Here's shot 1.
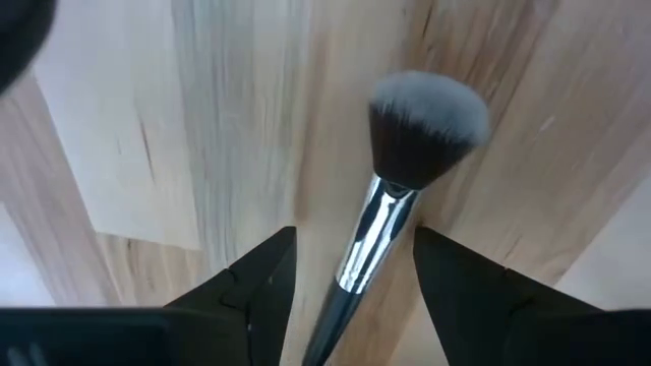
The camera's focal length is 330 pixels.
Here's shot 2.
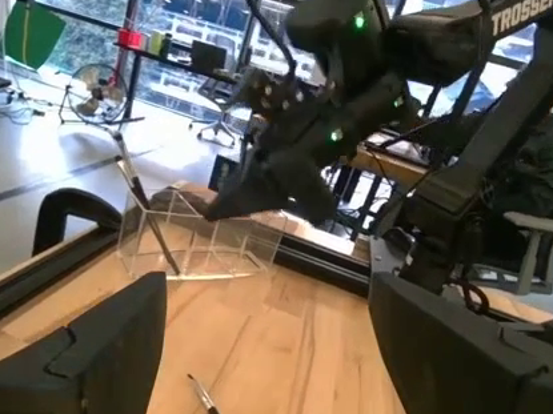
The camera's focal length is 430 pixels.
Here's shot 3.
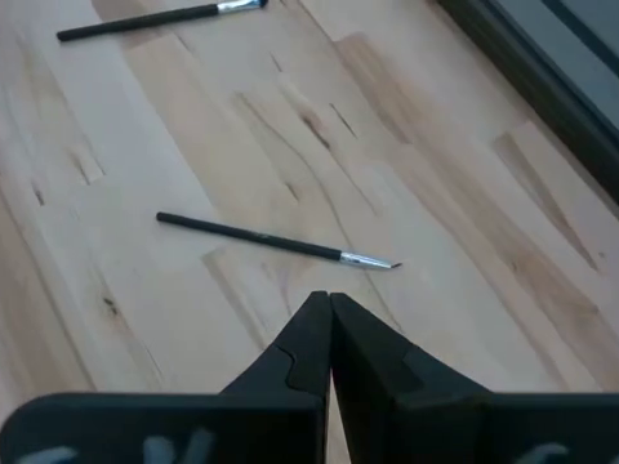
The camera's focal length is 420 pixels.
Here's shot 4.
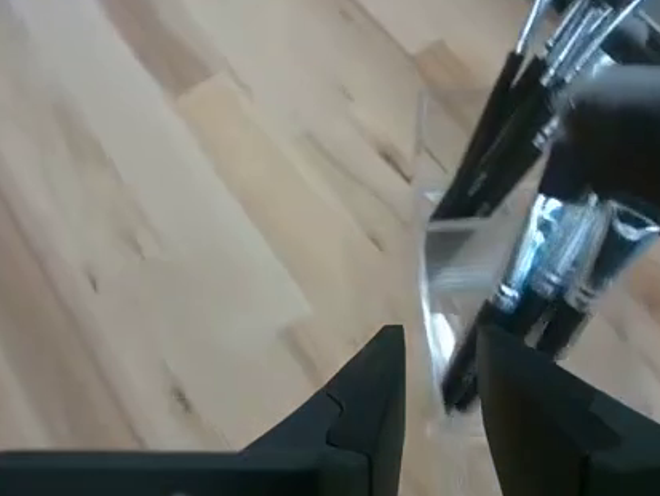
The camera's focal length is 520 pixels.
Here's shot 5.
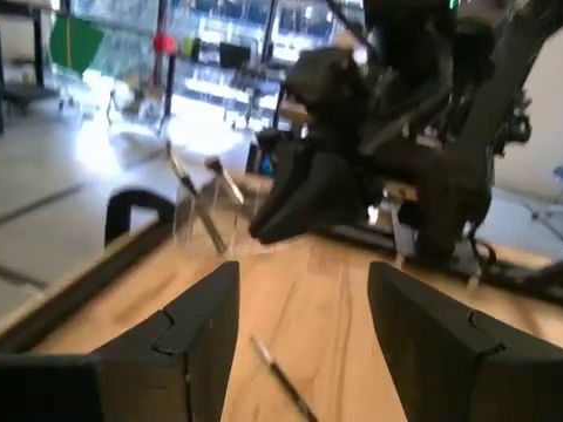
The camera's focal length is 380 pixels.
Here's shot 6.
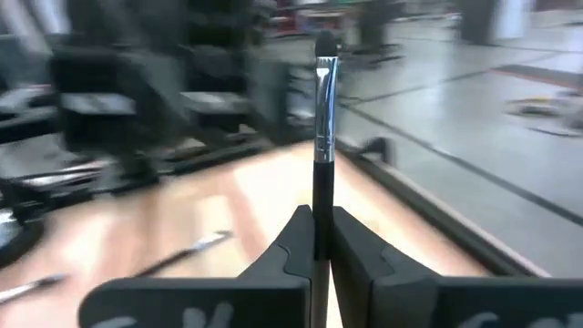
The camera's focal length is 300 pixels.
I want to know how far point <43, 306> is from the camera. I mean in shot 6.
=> 32.6 cm
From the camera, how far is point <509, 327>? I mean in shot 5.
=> 6.8 cm
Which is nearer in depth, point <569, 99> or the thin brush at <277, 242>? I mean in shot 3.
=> the thin brush at <277, 242>
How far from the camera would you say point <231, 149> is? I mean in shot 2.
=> 410.1 cm
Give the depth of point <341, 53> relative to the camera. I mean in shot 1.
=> 8.1 cm
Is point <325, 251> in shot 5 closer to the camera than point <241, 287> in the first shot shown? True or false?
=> false
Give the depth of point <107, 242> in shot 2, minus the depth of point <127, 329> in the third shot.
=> 25.2 cm
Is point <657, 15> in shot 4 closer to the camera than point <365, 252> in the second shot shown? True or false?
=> true
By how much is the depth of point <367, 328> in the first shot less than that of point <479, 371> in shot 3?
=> 8.6 cm
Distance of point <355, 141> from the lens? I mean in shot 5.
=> 27.4 cm
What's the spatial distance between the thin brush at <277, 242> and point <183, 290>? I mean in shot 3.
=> 5.7 cm
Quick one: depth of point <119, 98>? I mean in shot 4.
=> 31.1 cm
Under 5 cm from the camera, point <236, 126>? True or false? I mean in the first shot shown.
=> false
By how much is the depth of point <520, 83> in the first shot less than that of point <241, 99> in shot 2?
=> 27.7 cm
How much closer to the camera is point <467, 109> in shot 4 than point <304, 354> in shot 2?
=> 12.0 cm
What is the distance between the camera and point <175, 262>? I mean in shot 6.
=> 36.2 cm
